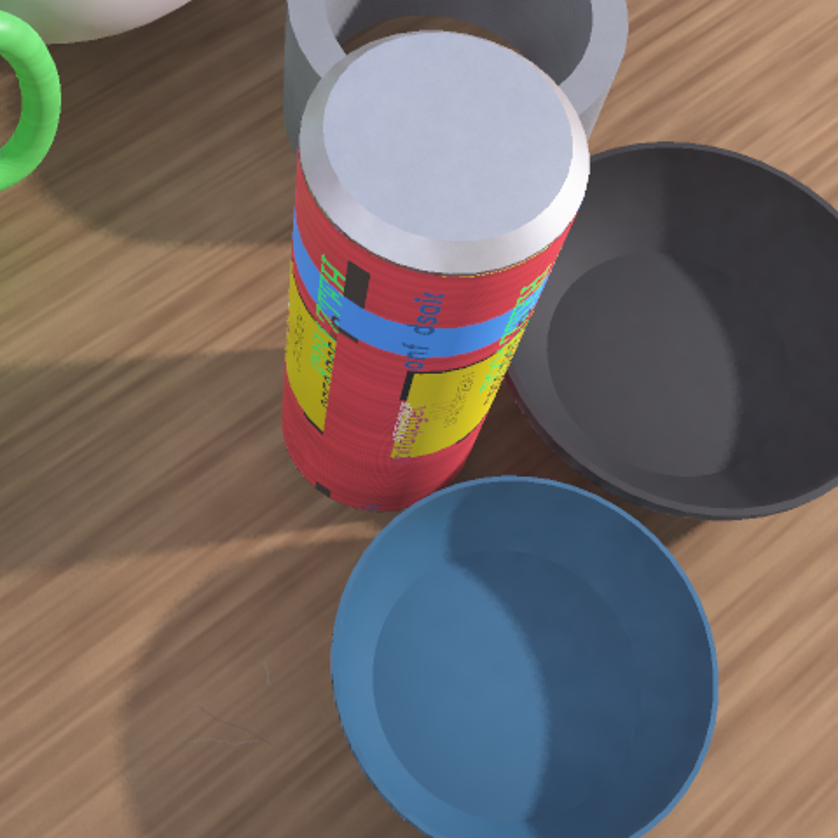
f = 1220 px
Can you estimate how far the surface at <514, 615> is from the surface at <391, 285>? roughly 12.8 centimeters
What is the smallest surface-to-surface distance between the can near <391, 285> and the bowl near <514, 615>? roughly 0.5 centimeters
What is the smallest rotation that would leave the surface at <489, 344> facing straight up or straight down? roughly 90 deg
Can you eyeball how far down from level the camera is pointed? roughly 65 deg
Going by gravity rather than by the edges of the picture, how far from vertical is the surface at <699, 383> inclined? roughly 90 deg
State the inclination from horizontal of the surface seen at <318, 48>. roughly 0 deg
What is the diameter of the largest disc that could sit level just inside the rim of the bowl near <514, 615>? roughly 9.0 centimeters
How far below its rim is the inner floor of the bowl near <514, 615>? roughly 2.4 centimeters
